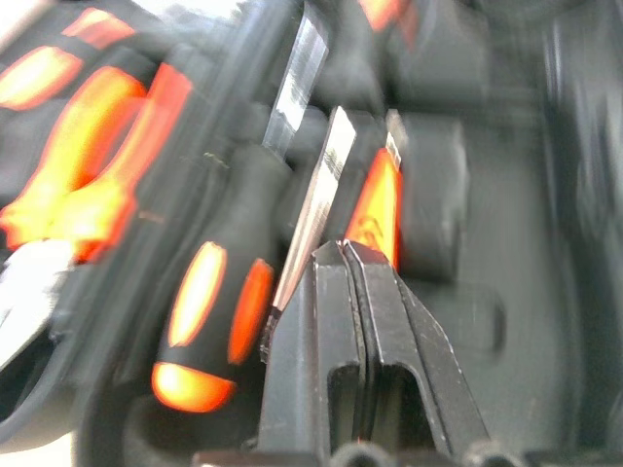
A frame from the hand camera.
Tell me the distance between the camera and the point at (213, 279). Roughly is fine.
About 10cm.

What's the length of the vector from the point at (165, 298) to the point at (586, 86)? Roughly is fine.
About 15cm.

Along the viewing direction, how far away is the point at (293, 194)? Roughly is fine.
About 13cm.

